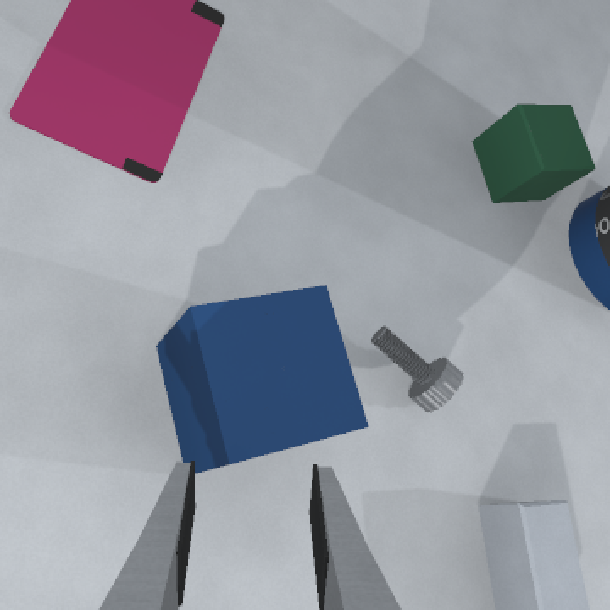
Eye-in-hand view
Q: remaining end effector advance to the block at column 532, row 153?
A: About 13.9 cm, forward only.
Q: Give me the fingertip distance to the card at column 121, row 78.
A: About 15.7 cm straight-line.
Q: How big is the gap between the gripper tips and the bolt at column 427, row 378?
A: 9.7 cm away.
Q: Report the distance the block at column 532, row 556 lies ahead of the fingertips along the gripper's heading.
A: About 3.5 cm along the axis.
